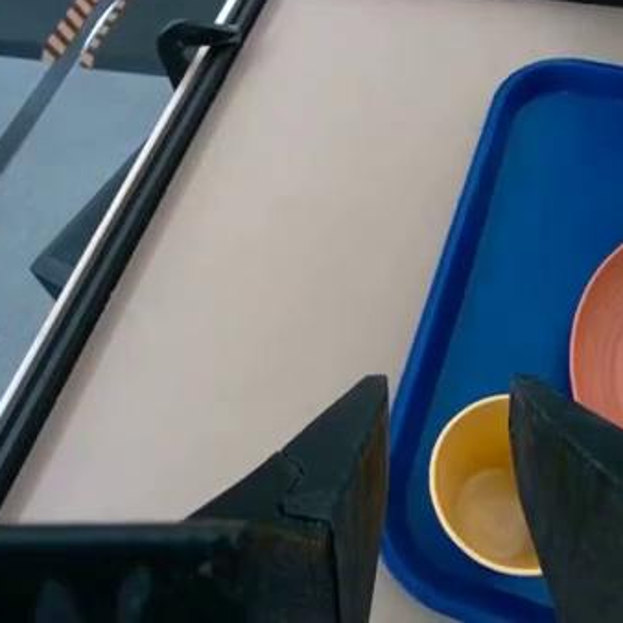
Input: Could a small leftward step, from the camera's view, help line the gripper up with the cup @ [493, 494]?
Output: no
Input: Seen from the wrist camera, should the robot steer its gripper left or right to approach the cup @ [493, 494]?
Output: right
